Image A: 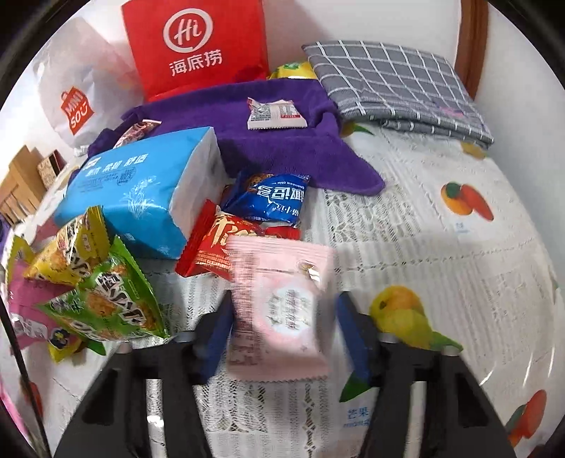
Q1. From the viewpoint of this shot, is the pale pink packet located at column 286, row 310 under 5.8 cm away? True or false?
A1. false

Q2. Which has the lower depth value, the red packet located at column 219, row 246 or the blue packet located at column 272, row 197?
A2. red packet

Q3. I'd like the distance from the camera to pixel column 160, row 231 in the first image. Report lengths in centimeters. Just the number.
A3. 11.2

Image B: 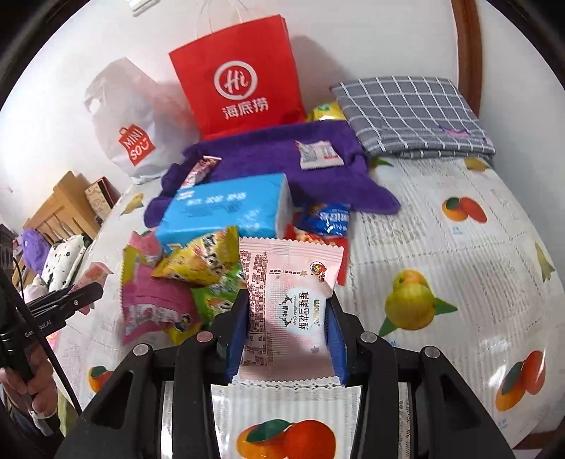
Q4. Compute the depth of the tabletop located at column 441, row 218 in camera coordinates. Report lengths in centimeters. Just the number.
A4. 22.6

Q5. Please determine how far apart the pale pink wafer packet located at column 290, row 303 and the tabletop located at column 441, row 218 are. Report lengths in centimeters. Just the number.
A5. 23.9

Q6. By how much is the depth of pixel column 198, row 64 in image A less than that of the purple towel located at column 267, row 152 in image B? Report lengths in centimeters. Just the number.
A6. 15.2

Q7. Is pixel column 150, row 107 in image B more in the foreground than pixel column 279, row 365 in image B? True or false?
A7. false

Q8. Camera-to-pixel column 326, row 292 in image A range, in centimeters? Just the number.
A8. 10.8

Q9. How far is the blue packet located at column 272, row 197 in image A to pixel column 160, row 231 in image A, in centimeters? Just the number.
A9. 7.6

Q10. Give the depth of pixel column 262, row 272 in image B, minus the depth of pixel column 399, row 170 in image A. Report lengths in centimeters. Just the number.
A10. -8.5

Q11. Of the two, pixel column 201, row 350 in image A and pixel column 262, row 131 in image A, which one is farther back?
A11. pixel column 262, row 131 in image A

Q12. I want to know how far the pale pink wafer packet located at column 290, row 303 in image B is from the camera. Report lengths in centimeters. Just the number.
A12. 10.1

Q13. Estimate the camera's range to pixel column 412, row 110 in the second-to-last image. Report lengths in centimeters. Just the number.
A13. 22.0

